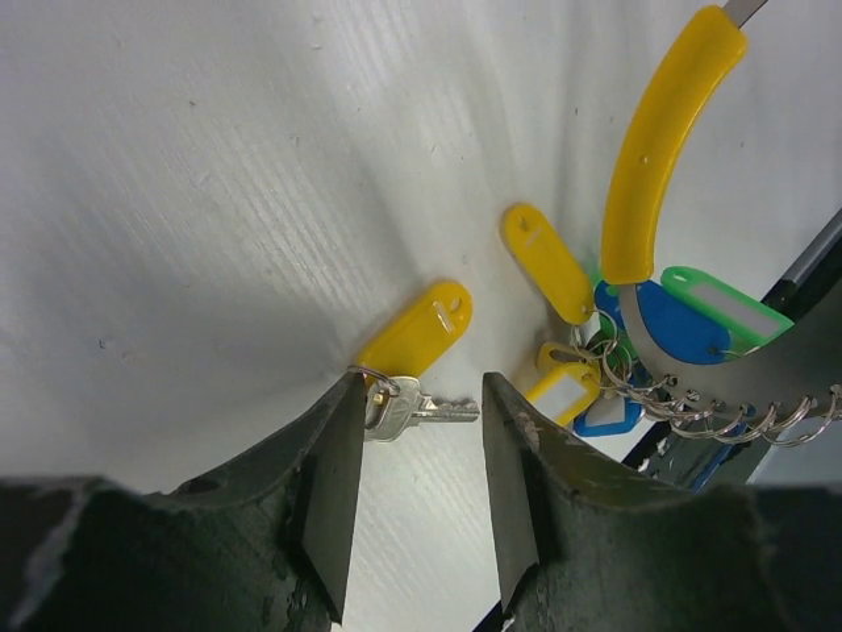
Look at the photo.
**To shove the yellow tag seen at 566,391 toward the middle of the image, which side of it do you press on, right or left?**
Right.

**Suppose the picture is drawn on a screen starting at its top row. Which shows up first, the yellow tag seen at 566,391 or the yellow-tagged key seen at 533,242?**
The yellow-tagged key.

